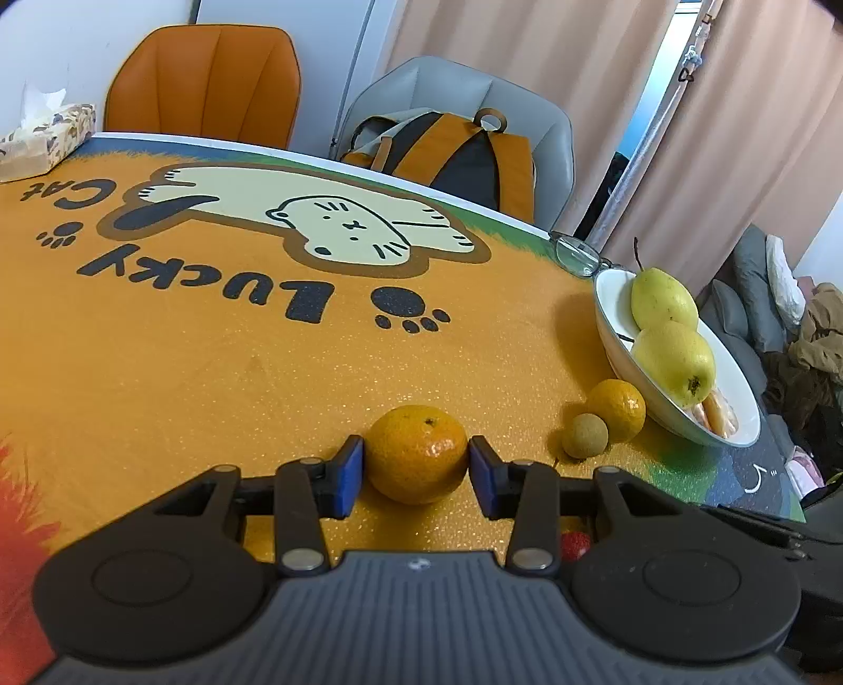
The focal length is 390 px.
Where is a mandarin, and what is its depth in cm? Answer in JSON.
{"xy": [416, 452], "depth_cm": 13.6}
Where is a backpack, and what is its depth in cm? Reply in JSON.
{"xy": [447, 153], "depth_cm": 62.3}
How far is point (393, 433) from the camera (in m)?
0.140
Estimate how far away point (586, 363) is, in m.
0.280
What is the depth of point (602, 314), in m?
0.257
